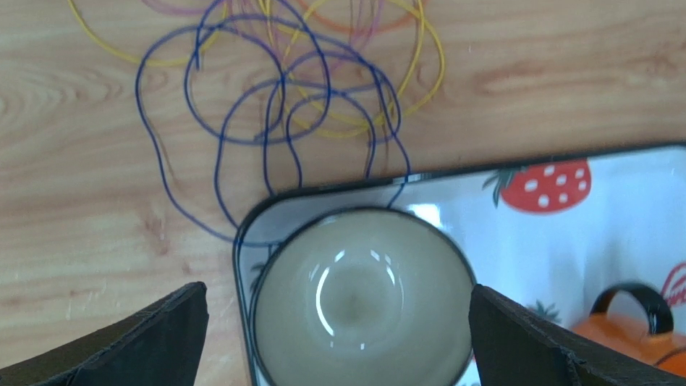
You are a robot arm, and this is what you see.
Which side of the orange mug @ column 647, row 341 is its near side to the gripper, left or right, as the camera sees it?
Left.
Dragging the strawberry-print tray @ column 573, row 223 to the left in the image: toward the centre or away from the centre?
Toward the centre.
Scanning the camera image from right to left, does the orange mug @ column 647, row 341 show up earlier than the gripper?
Yes.
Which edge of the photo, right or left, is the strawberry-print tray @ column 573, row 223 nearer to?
Right.
